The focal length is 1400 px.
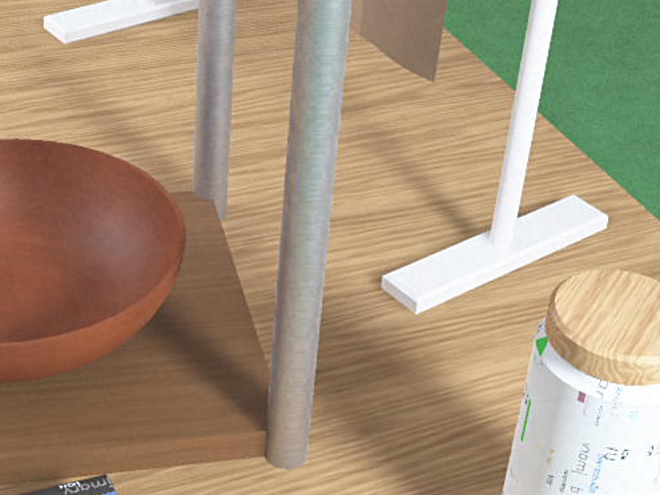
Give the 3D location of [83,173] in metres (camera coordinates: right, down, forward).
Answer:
(-0.137, -0.041, 0.775)

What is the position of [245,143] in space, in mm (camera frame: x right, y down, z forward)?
(-56, -69, 932)

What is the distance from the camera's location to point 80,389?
0.693 metres

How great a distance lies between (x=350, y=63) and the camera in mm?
1038

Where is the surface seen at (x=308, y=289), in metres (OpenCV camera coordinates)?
(-0.010, 0.019, 0.621)

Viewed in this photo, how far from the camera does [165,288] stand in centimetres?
67.9

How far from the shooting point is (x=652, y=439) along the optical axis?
0.568 metres

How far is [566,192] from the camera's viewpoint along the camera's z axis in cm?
91.4

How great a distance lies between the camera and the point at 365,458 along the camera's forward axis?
2.277 feet

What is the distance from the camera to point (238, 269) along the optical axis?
0.815m

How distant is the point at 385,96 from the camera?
3.282ft

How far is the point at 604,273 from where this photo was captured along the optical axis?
1.934 feet
